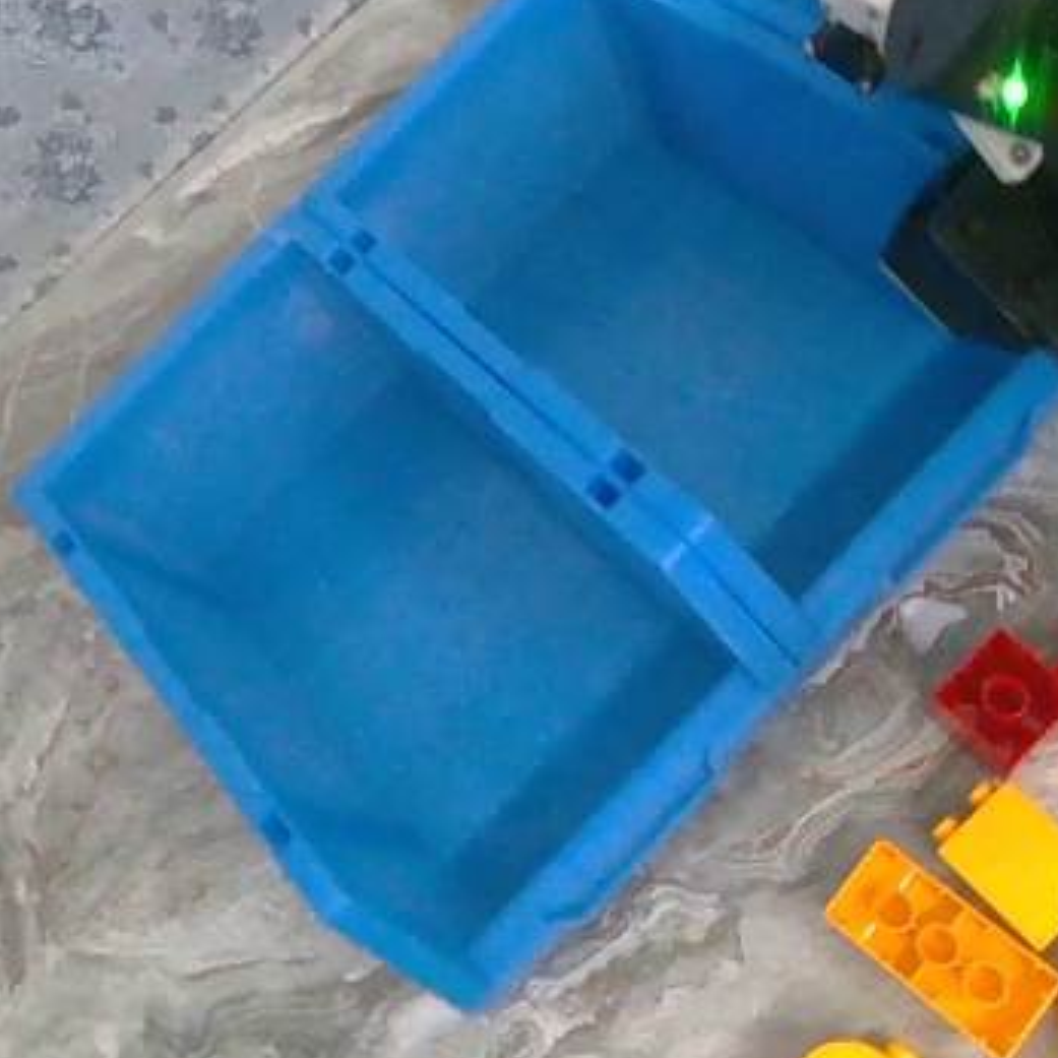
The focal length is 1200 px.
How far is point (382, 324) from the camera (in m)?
0.435
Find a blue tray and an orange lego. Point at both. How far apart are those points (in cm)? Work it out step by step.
Blue tray: pixel (535, 455), depth ≈ 38.0 cm
Orange lego: pixel (894, 910), depth ≈ 38.0 cm
Difference across the image ≈ 18.5 cm
Depth difference = 38.0 - 38.0 = 0.0 cm
Distance = √(difference across the image² + depth difference²) = √(18.5² + 0.0²) = 18.5 cm
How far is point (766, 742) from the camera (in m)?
0.429
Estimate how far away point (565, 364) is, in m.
0.509
